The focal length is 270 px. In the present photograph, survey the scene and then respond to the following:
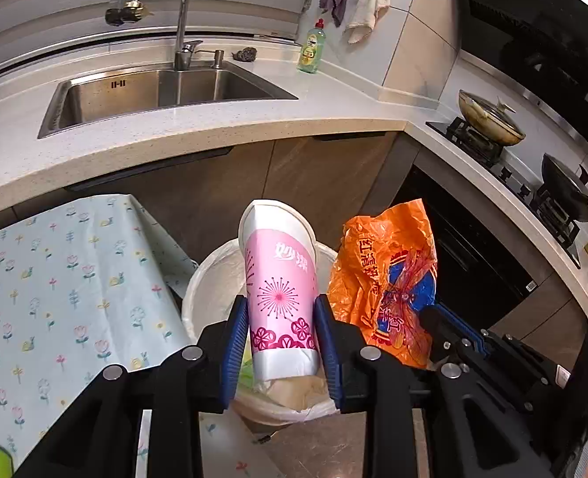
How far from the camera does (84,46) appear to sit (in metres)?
0.489

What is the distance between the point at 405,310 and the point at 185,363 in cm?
16.6

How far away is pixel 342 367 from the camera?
75 millimetres

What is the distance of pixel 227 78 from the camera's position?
2.375 feet

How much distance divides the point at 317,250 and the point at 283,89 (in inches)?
18.20

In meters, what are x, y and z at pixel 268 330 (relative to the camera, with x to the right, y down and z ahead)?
(-0.010, 0.036, 0.103)

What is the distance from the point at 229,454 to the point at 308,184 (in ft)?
2.079

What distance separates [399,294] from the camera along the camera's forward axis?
194mm

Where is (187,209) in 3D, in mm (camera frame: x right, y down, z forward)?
(-208, -57, 502)

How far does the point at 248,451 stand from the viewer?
0.577 feet

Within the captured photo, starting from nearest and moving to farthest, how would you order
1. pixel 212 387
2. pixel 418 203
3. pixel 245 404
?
pixel 212 387 < pixel 418 203 < pixel 245 404

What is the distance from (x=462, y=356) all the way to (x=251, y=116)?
46.8 cm

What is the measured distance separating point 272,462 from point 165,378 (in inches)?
7.86

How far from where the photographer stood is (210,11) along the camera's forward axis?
0.670m

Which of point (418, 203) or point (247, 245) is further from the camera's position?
point (418, 203)

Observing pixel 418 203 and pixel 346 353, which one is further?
pixel 418 203

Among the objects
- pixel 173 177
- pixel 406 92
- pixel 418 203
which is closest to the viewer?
pixel 418 203

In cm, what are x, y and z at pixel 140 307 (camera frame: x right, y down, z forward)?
(-15.3, 7.1, 23.7)

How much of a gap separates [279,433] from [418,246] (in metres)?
0.877

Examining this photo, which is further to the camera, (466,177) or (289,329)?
(466,177)

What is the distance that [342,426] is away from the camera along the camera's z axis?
812mm

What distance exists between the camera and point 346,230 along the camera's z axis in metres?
0.213

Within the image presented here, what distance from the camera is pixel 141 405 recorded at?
6.1 cm
